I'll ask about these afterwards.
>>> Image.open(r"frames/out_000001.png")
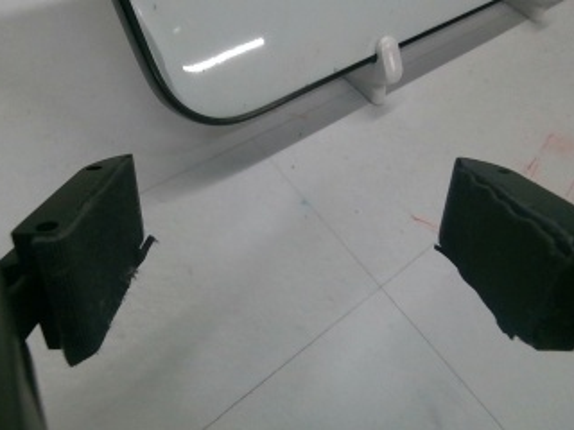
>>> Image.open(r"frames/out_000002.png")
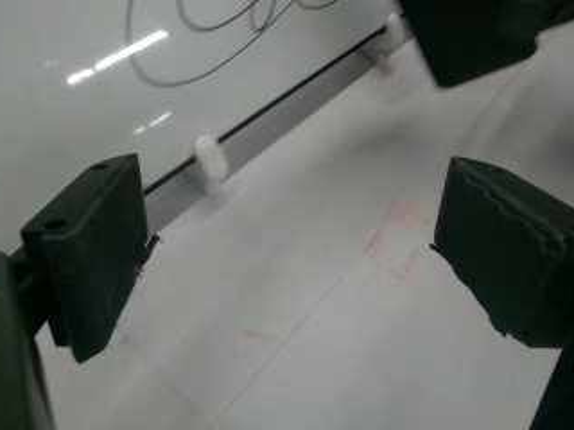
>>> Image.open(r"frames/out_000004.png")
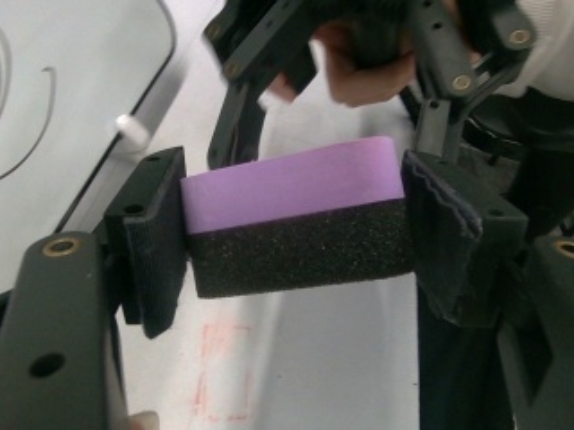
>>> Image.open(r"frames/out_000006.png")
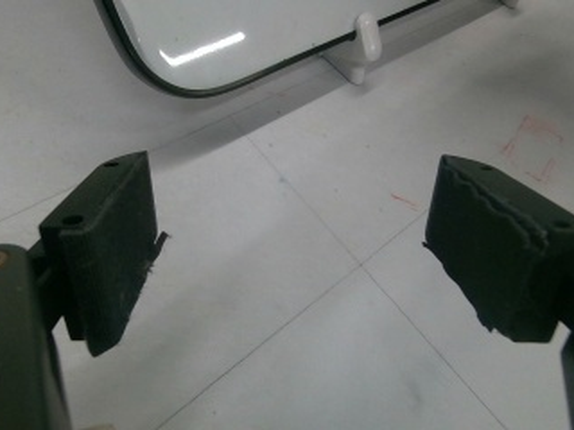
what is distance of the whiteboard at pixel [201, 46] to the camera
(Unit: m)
0.149

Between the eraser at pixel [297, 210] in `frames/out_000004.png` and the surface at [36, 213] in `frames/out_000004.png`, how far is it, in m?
0.145

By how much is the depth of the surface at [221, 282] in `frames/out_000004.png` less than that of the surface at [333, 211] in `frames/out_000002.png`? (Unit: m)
0.117

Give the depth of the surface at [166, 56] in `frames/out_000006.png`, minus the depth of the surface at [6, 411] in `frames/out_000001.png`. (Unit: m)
0.100

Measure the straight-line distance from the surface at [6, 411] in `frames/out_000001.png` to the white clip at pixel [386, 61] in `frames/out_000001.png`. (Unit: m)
0.201

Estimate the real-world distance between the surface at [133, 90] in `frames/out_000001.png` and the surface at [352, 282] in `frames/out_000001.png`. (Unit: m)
0.145

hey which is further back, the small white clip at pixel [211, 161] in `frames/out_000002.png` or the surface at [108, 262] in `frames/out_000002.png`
small white clip at pixel [211, 161] in `frames/out_000002.png`

